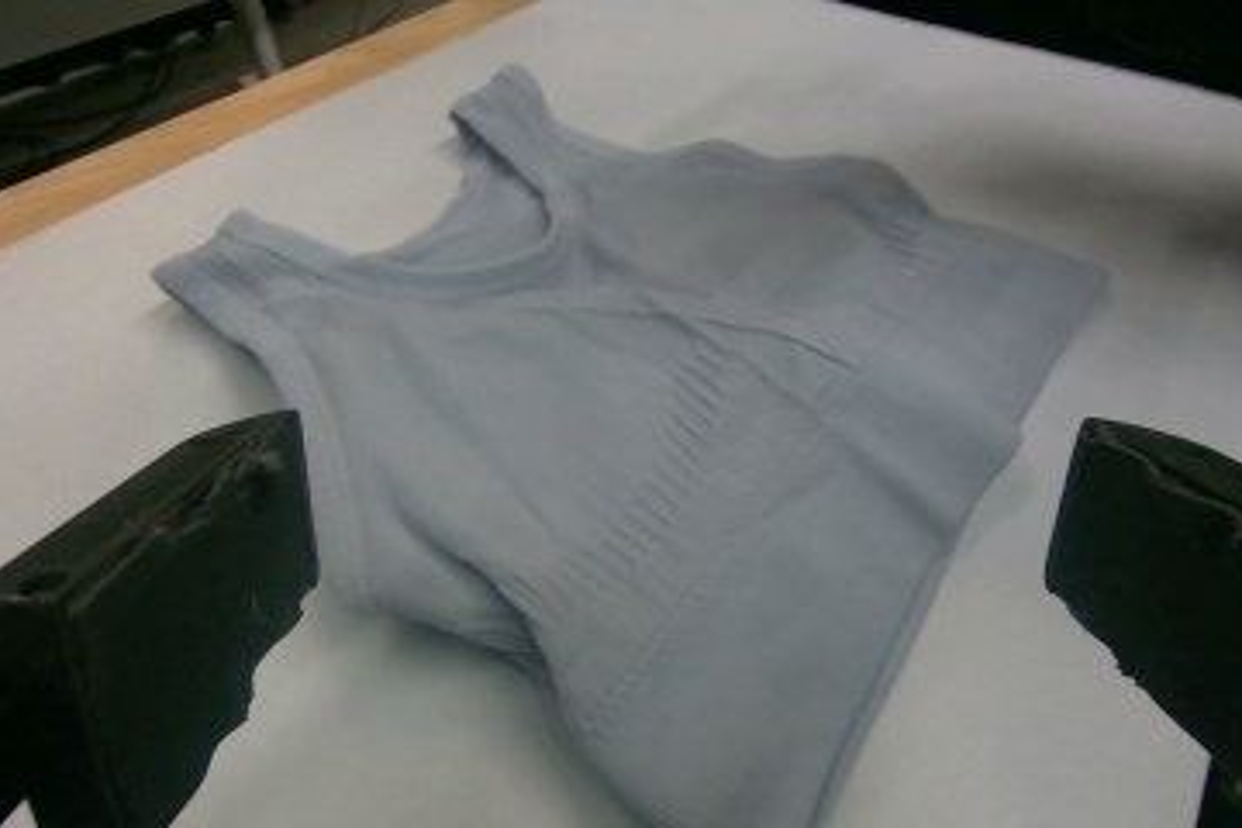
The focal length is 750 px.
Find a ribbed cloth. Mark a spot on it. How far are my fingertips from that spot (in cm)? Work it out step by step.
Where the fingertips would meet: at (674, 464), depth ≈ 11.4 cm
Ribbed cloth: at (664, 391), depth ≈ 24.9 cm
Forward = object depth − fingertip depth = 24.9 − 11.4 = 13.5 cm
Right of the fingertips ≈ 0.8 cm
Down from the fingertips ≈ -1.5 cm
Total distance = √(forward² + right² + down²) = √(13.5² + 0.8² + (-1.5)²) = 13.6 cm
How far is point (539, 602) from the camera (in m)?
0.198
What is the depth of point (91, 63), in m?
1.575
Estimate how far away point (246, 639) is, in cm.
7.5
